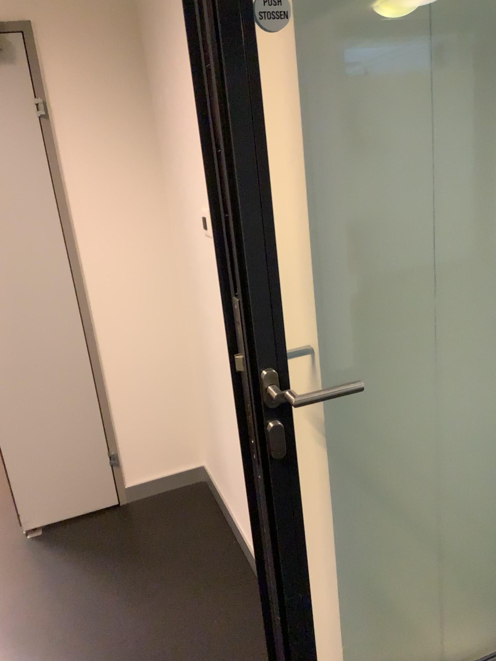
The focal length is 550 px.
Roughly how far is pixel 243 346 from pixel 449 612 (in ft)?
3.33

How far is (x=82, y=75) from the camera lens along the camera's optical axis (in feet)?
6.97

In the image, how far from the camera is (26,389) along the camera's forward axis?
2.31 m

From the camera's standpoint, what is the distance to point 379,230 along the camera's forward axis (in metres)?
1.10

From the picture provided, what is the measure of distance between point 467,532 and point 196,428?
145cm

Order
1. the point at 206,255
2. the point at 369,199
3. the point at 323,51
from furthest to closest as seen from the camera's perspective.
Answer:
the point at 206,255 → the point at 369,199 → the point at 323,51

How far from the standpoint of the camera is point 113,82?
85.2 inches

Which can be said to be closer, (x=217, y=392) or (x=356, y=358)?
(x=356, y=358)

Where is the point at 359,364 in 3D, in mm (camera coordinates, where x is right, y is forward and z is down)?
(236, 1162, 86)

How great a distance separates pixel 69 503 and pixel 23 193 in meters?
1.37

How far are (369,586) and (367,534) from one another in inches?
5.7

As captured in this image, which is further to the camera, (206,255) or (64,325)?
(64,325)

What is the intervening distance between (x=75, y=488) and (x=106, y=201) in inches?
50.5

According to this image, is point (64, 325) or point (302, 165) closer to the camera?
point (302, 165)

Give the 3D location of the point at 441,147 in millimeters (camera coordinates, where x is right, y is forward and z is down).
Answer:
(391, 1107, -353)

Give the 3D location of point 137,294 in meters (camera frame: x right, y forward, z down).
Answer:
(-0.48, 2.41, -0.13)

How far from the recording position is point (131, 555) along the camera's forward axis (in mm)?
2207

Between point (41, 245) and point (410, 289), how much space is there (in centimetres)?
158

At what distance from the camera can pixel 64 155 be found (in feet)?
7.09

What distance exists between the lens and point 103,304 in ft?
7.75

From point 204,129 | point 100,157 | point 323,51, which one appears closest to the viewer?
point 204,129

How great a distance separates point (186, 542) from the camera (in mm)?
2242

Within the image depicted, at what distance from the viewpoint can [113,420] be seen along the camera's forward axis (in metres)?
2.50
